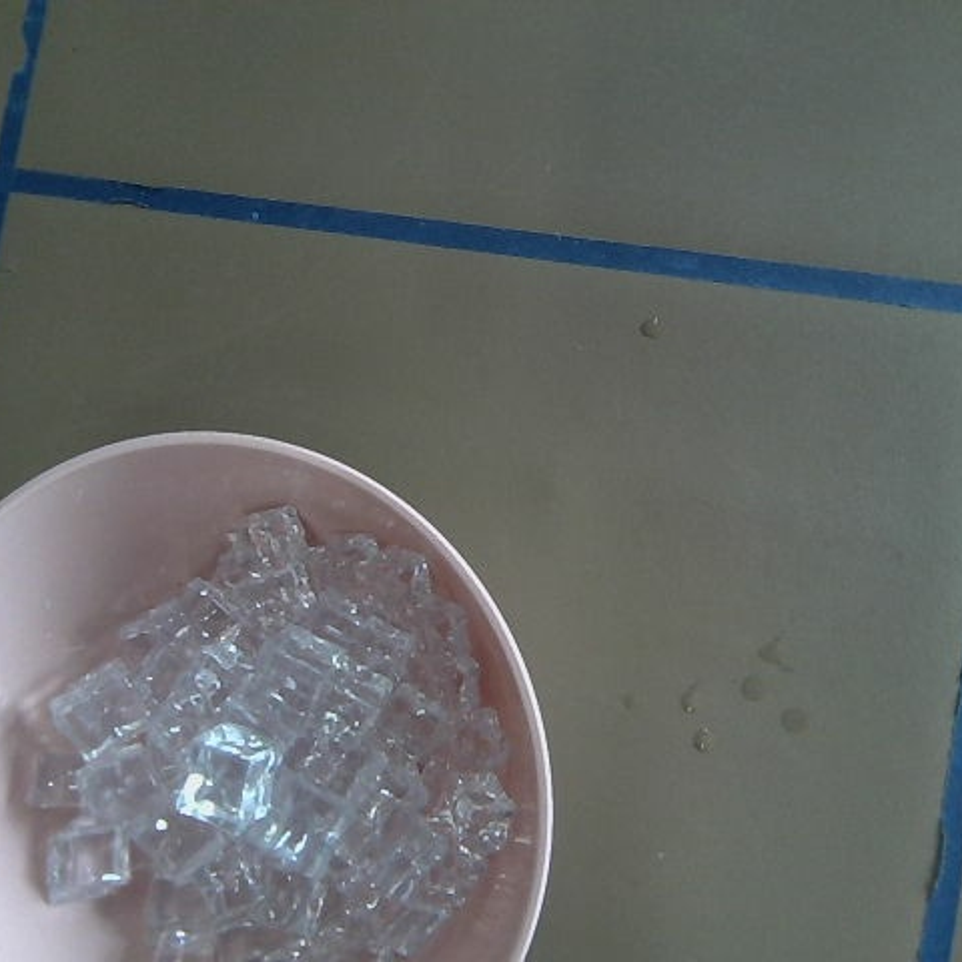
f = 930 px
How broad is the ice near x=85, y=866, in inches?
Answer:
1.1 in, roughly.
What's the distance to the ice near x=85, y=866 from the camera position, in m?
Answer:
Approximately 0.314 m.
